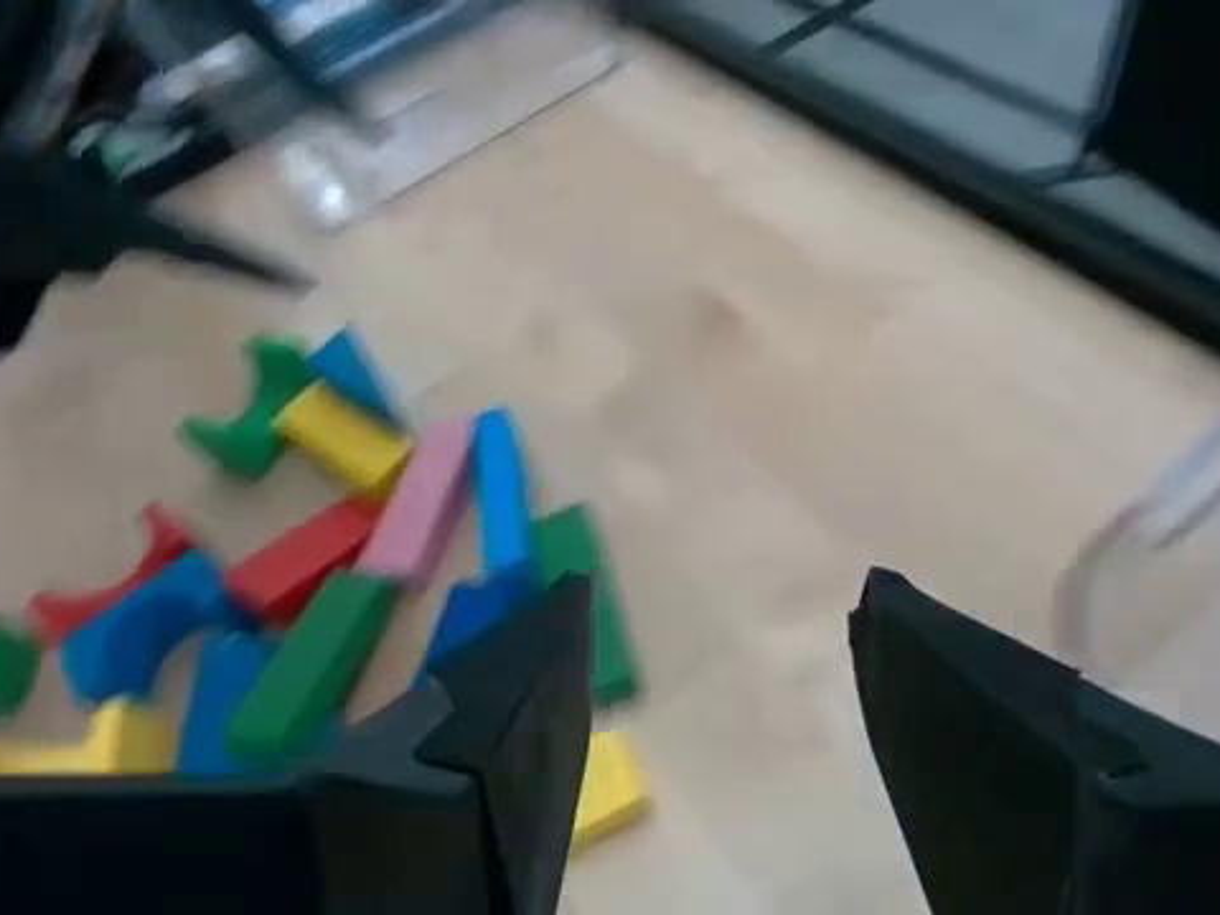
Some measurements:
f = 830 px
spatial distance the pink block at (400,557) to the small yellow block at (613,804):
13 cm
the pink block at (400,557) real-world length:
7 cm
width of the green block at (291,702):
3 cm
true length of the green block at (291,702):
7 cm
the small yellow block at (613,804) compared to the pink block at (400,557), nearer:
The small yellow block
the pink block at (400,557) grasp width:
3 cm
